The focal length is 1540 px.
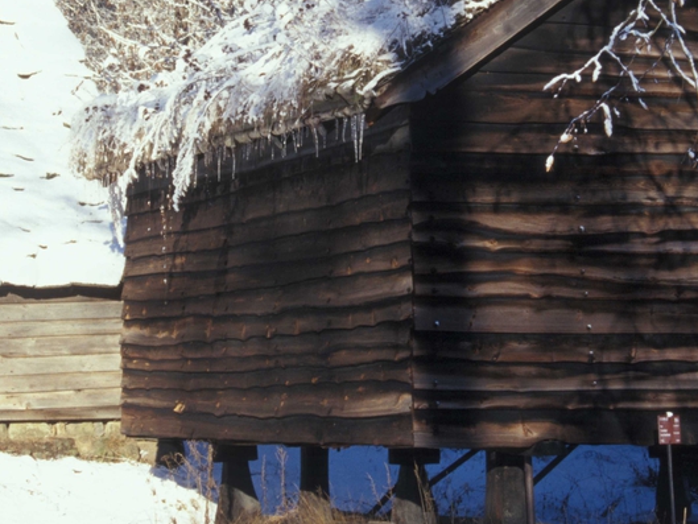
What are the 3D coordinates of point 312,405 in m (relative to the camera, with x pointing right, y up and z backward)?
(-0.26, -1.03, -11.13)

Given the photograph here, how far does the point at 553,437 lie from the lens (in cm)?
1009

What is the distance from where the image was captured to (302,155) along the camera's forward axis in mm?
11371

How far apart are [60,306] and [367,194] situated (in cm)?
695

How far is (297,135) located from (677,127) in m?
2.69

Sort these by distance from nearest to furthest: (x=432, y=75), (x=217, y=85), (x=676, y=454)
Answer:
(x=432, y=75) → (x=217, y=85) → (x=676, y=454)

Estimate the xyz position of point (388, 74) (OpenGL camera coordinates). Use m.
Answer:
(0.25, 1.16, -9.50)

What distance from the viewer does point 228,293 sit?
1253 centimetres

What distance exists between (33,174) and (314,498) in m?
6.90

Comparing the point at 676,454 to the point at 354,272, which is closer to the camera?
the point at 354,272

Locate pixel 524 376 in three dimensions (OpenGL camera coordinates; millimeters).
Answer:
(1149, -750, -10059)

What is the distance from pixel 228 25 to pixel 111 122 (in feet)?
4.48

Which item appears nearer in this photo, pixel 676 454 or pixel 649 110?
pixel 649 110

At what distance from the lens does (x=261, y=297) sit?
11951mm

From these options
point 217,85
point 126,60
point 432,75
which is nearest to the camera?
point 432,75

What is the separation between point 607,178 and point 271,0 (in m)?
3.49

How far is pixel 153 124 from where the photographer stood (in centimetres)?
1218

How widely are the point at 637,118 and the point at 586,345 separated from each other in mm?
1613

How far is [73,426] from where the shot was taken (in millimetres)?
16680

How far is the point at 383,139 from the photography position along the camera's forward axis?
33.7 ft

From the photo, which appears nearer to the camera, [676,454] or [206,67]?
[206,67]

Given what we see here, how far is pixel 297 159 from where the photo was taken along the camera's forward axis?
11.5m

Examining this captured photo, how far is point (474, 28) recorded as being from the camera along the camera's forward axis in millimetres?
9760
